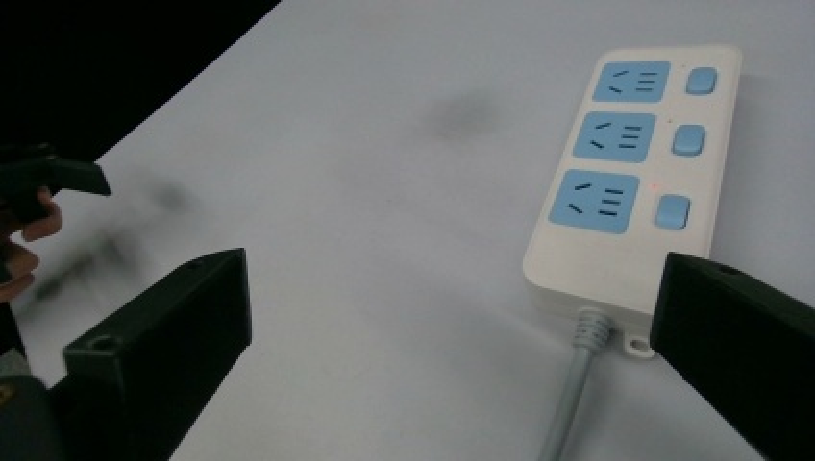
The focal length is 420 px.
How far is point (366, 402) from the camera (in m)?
0.211
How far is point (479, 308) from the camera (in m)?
0.217
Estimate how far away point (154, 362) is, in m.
0.064
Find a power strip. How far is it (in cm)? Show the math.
Pixel: (633, 198)
Opposite edges: (563, 157), (716, 213)
Apparent span = √((716 − 563)² + (213 − 157)²) = 163 px
Real span ≈ 7.1 cm
Depth = focal length × real span ÷ apparent span = 420 × 7.1 ÷ 163 = 18.3 cm
